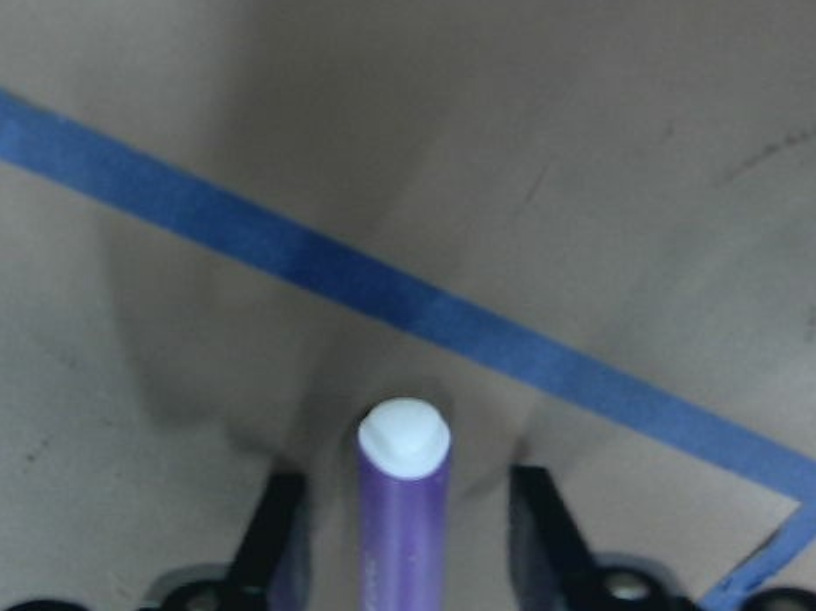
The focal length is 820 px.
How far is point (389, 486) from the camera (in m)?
0.13
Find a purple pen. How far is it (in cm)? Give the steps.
Pixel: (401, 435)
Opposite edges: (361, 520), (444, 520)
Apparent size = 444 - 361 = 83 px
Actual size ≈ 1.4 cm
Distance from the camera = focal length · actual size / apparent size = 820 · 1.4 / 83 = 13.8 cm
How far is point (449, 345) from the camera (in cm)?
13.7
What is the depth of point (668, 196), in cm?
12.7
